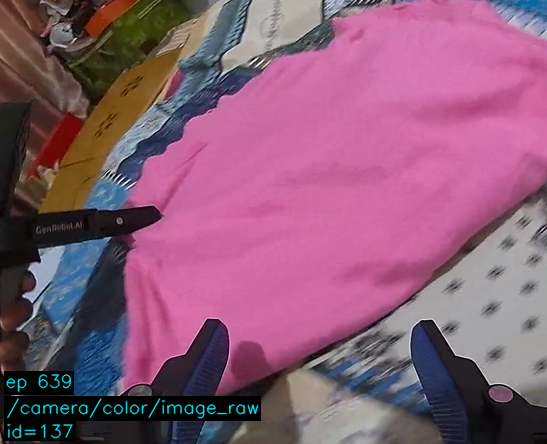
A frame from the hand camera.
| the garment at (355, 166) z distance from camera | 177 millimeters |
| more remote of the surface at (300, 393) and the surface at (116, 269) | the surface at (116, 269) |
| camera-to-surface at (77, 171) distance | 686 millimeters |
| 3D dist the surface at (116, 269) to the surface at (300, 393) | 212 millimeters |
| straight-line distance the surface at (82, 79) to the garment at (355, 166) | 1890 millimeters |
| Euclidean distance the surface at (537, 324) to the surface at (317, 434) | 106 millimeters |
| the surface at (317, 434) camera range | 115 millimeters |
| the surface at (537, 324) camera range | 108 millimeters |
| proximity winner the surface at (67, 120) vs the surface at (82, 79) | the surface at (67, 120) |
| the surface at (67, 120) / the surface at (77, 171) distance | 441 millimeters |
